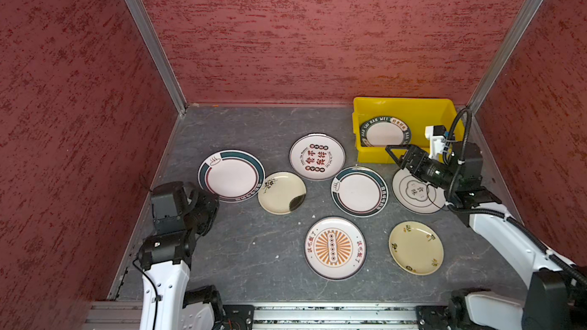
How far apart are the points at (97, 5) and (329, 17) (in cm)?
64.4
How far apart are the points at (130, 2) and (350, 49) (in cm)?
70.6
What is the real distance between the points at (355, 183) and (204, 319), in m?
0.577
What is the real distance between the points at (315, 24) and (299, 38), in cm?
7.6
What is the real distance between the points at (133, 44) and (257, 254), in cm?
75.3
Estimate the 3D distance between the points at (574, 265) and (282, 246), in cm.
65.8
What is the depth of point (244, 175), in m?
0.906
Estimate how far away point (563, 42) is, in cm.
84.0
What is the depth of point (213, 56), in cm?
110.0
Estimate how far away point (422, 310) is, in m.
0.770
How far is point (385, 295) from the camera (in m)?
0.797
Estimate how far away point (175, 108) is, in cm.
125.4
